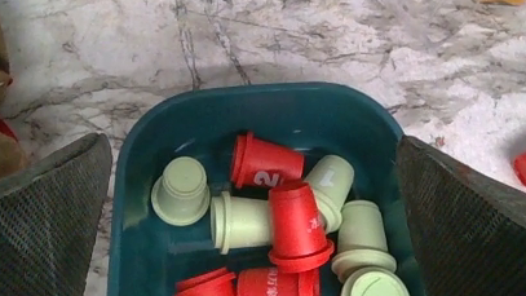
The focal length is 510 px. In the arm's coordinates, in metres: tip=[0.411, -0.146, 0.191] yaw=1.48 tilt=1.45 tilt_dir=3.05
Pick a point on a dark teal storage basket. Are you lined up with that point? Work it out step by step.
Dark teal storage basket: at (315, 118)
Spot straight below the gripper: (242, 271)
Error right in the picture ≈ 0.046 m
Error up in the picture ≈ 0.092 m
Picture right, in the arm's axes = (cos(yaw), sin(yaw)) = (cos(1.48), sin(1.48)) = (0.091, 0.996)
Picture up, in the arm's axes = (-sin(yaw), cos(yaw)) = (-0.996, 0.091)
Move = error right * picture right + error up * picture up = 0.046 * (0.091, 0.996) + 0.092 * (-0.996, 0.091) = (-0.087, 0.054) m
New position = tip + move = (0.411, -0.146) + (-0.087, 0.054) = (0.324, -0.092) m
Length of the move = sqrt((-0.087)^2 + 0.054^2) = 0.102 m
Lined up (within 0.02 m)? 0.102 >= 0.02, so no
